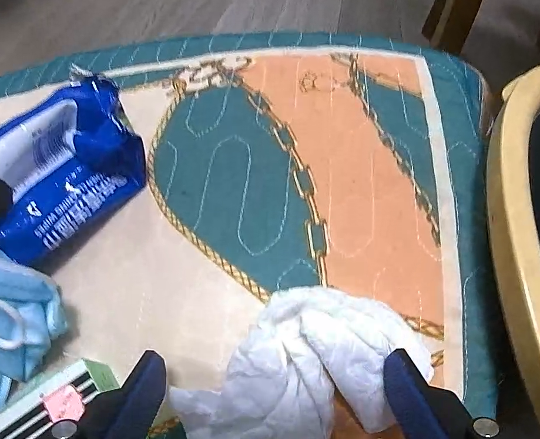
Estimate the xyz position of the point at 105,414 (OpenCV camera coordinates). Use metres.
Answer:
(-0.041, 0.046, 0.072)

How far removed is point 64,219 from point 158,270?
52 mm

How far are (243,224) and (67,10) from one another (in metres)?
1.15

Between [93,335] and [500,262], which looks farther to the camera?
[93,335]

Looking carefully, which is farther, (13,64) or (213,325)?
(13,64)

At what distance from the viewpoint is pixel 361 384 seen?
0.10 meters

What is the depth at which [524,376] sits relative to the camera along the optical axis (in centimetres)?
9.0

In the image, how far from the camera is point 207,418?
4.17 inches

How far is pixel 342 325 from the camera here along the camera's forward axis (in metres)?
0.11

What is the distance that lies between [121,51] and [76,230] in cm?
15.5

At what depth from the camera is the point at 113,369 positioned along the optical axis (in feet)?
0.43

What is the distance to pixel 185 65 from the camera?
21.2 cm

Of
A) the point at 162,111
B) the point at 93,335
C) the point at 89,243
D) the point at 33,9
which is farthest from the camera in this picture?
the point at 33,9

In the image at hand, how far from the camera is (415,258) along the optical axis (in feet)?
0.44

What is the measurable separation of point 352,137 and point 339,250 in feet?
0.19

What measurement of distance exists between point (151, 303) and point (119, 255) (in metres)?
0.03

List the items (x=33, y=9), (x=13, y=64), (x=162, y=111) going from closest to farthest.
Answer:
(x=162, y=111) < (x=13, y=64) < (x=33, y=9)

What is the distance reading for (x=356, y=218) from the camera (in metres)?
0.15

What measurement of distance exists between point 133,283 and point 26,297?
49 millimetres

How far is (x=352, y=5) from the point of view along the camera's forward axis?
646 mm

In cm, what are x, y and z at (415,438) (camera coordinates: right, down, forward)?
(3.8, 5.5, 7.5)

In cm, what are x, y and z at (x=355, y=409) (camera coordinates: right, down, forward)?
(2.9, 6.3, 10.7)

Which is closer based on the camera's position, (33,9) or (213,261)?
(213,261)
